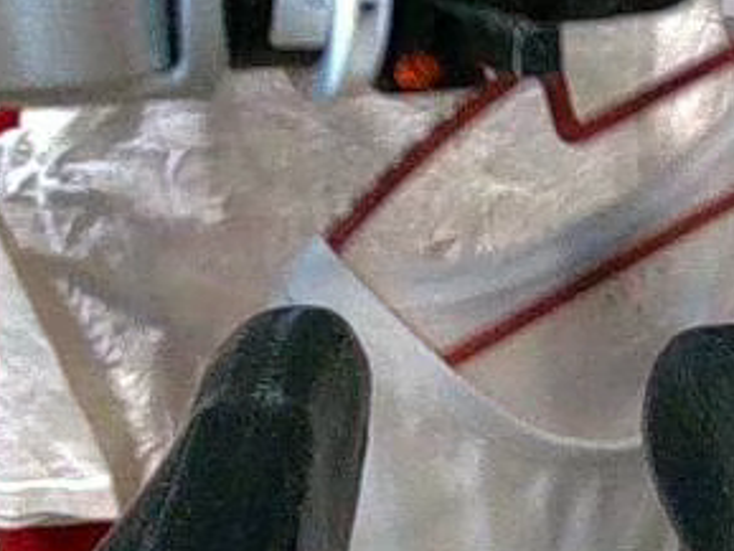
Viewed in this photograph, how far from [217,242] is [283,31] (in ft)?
0.724

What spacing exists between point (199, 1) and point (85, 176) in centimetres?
23.2

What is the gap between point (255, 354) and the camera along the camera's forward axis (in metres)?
0.088

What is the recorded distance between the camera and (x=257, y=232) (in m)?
0.444

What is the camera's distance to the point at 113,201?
17.65 inches

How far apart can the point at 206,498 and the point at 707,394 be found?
0.147 ft

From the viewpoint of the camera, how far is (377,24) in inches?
9.30

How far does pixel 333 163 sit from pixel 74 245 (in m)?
0.125

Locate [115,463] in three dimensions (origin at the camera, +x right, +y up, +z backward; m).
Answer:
(-0.127, -0.096, -0.529)

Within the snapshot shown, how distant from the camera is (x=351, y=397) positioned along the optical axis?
0.093m

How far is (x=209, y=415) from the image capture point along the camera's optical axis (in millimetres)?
77

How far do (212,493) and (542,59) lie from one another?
18.0 centimetres

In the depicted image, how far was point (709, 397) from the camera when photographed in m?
0.087

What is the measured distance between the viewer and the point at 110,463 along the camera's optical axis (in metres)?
0.529

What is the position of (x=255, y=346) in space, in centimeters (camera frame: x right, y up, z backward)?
(-1.0, -0.6, -9.0)

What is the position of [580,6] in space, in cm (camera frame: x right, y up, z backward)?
(5.4, 6.8, -25.3)

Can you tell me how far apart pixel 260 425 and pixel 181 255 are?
38.7cm

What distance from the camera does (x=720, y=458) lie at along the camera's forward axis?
0.273 ft
